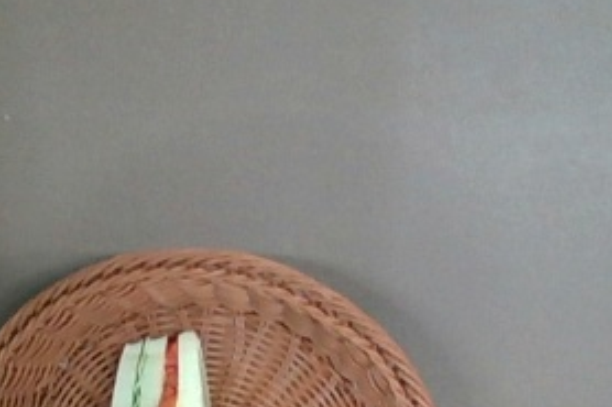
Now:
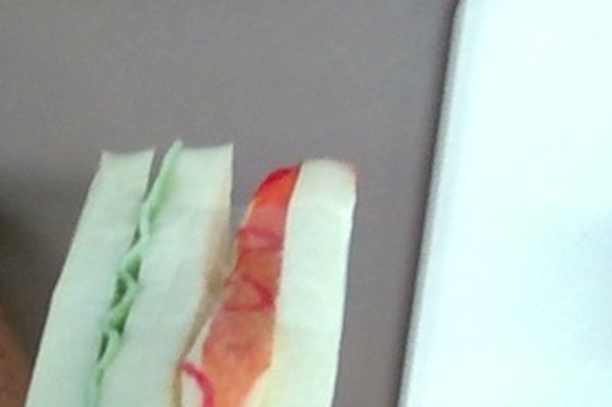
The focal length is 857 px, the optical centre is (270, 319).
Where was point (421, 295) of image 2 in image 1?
out of view
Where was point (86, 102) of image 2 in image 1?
[469, 198]
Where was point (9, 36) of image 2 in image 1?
[406, 147]
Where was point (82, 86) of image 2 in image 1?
[466, 185]
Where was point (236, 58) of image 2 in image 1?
[596, 155]
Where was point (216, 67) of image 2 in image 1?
[580, 163]
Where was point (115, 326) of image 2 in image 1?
out of view
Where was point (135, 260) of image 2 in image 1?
out of view
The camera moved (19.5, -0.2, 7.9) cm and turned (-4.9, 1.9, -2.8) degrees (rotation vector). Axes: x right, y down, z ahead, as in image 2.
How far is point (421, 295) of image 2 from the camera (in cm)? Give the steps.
Same point in image 1: out of view, so can't triangulate
Depth by eye ≈ 43.6 cm
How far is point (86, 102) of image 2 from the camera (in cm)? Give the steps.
Same point in image 1: (469, 198)
Lens distortion: small
Corrected for the turn = (469, 198) rotated by (4.9, -1.9, 2.8) degrees = (450, 133)
Disparity in x = 450 - 86 = 364 px
Pixels from centre = 450 - 270 = 180 px
Depth = (focal length × move right - pixels from centre × move ahead) / disparity = (857 × 19.5 - 180 × 7.9) / 364 = (16711.5 - 1422) / 364 = 15289.5 / 364 = 42.0 cm
